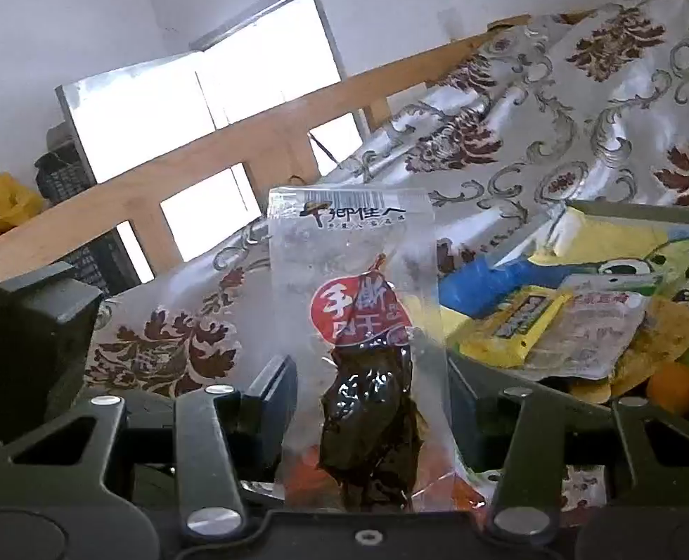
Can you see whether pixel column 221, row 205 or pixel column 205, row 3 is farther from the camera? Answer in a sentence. Pixel column 205, row 3 is the farther one.
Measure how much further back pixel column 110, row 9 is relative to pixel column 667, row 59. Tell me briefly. Looks like 1.59 meters.
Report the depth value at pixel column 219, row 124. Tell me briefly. Looks like 2.26 meters.
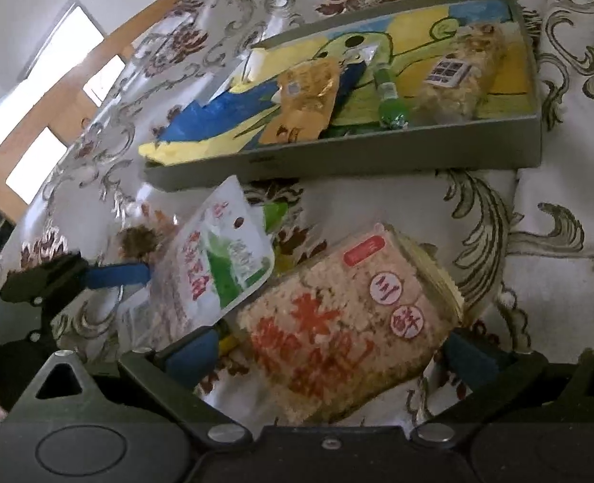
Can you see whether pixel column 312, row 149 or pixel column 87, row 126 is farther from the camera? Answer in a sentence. Pixel column 87, row 126 is the farther one.
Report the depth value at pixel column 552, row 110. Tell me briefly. Looks like 0.17 meters.
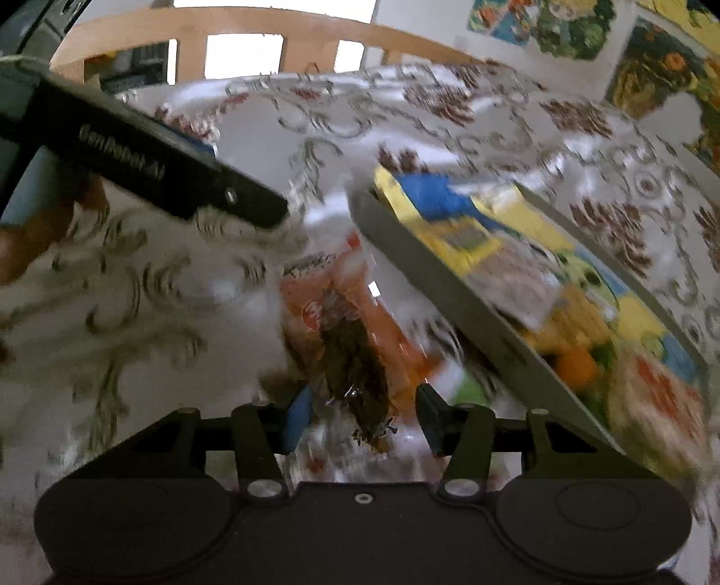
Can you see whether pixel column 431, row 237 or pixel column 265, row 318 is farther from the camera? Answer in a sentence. Pixel column 431, row 237 is the farther one.
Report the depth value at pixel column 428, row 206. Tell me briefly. Looks like 0.30 meters.
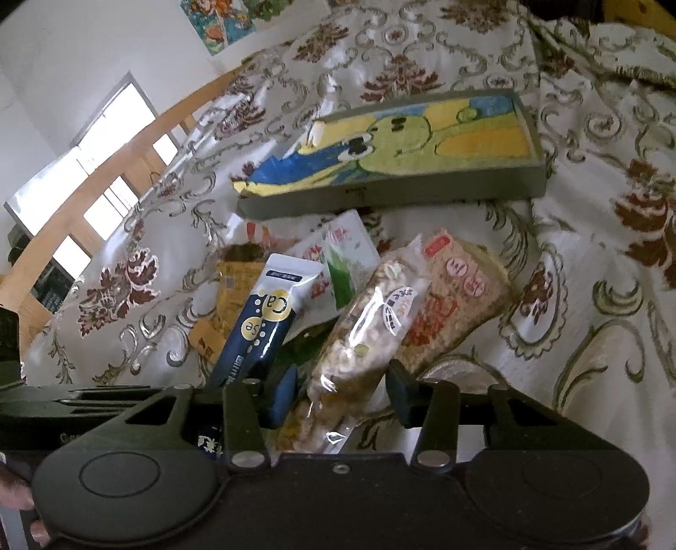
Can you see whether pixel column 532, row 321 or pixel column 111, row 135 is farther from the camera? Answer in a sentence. Pixel column 111, row 135 is the farther one.
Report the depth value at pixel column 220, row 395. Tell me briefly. Looks like 0.09 meters.
